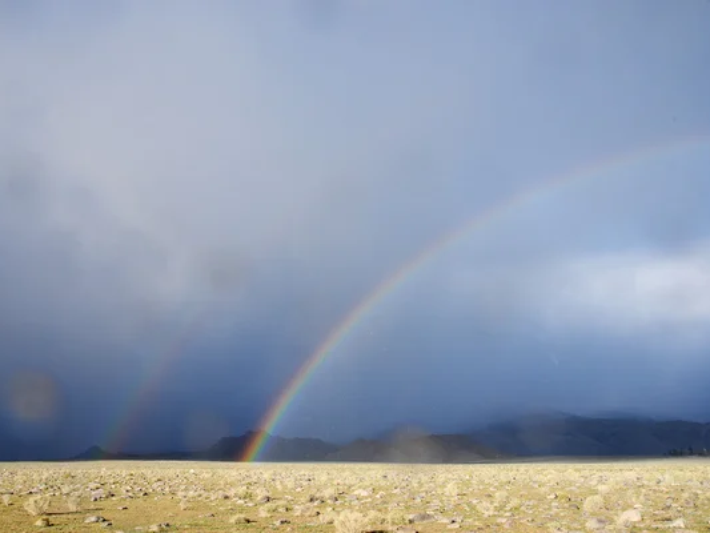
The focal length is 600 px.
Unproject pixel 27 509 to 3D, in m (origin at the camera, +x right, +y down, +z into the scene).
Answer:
(-13.60, 10.11, 24.72)

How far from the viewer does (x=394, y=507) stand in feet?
83.1

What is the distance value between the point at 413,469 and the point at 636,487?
1542 inches

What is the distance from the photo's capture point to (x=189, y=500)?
2912 cm

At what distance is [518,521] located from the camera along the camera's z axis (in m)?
21.1

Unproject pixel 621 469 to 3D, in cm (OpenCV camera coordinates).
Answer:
(2537, 1943, 5815)

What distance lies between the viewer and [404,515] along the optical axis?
22.3 metres

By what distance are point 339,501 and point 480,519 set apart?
307 inches

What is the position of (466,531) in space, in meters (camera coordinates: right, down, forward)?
(3.56, 8.44, 19.31)

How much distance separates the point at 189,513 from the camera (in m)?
24.2

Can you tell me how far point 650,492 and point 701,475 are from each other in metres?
18.8

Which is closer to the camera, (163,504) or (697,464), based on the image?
(163,504)

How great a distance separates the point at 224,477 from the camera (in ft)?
163

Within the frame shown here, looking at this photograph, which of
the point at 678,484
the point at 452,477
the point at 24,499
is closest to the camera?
the point at 24,499

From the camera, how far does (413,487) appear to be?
1445 inches

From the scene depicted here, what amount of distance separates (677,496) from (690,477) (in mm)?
16305

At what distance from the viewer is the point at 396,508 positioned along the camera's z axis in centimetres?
2483

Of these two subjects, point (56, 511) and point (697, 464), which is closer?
point (56, 511)

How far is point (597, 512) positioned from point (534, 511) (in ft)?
7.64

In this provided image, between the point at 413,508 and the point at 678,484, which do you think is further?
the point at 678,484

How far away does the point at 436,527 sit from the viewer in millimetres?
20295

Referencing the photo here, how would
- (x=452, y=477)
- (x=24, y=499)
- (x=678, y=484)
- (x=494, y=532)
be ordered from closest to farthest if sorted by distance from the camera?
(x=494, y=532) → (x=24, y=499) → (x=678, y=484) → (x=452, y=477)

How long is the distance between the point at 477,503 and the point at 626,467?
48488 mm
